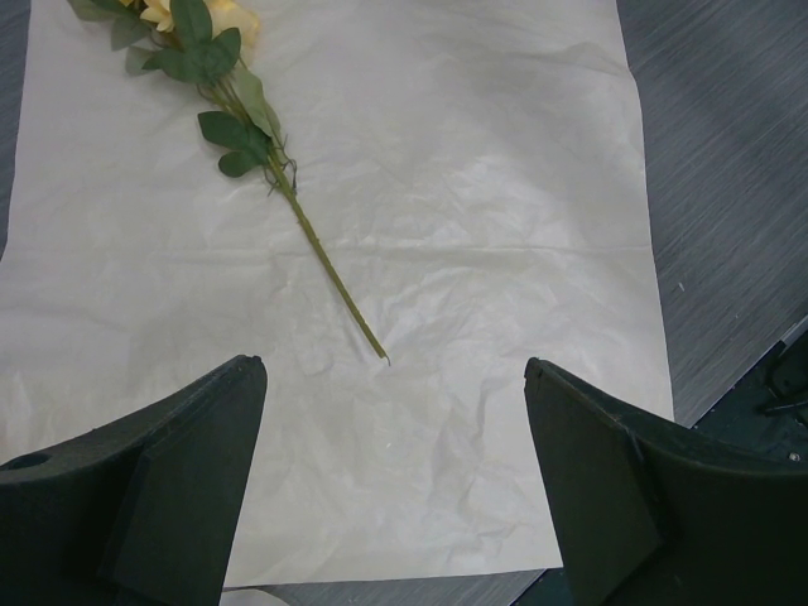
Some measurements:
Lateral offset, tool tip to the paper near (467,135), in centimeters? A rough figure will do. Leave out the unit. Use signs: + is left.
-6
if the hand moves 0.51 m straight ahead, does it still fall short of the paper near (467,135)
No.
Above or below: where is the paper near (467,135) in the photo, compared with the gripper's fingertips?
Above.
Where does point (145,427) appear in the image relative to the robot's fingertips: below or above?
Below.
